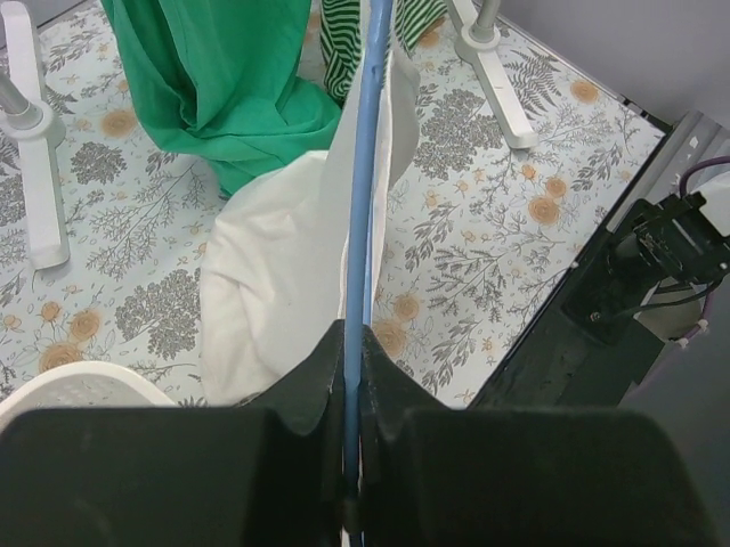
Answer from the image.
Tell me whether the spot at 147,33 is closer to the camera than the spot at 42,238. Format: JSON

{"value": true}

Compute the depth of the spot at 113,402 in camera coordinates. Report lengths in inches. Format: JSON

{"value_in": 15.9}

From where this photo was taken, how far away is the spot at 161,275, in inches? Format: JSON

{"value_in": 18.8}

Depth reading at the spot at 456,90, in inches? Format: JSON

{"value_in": 23.9}

